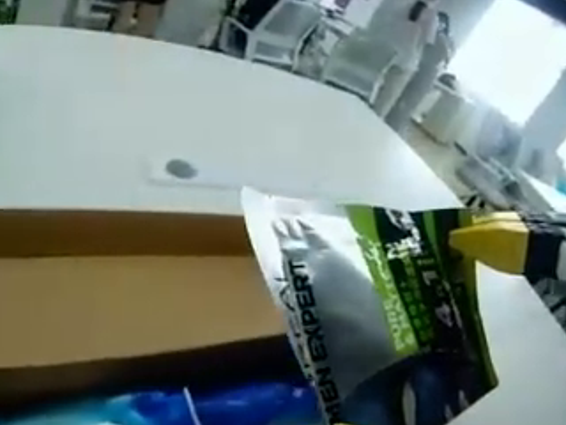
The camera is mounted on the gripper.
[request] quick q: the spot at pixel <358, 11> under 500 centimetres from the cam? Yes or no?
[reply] Yes
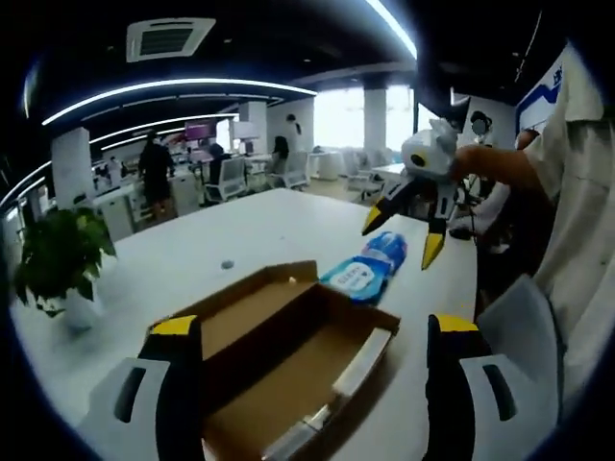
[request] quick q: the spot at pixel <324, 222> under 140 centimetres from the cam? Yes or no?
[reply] Yes
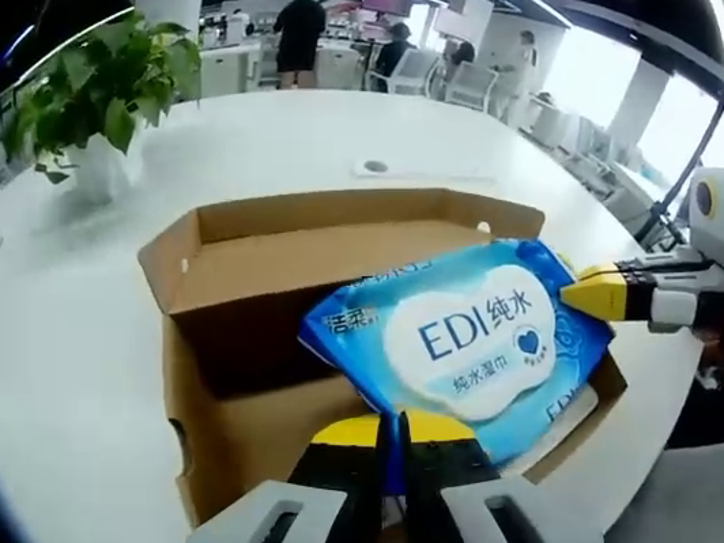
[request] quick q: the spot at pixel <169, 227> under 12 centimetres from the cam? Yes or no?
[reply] No
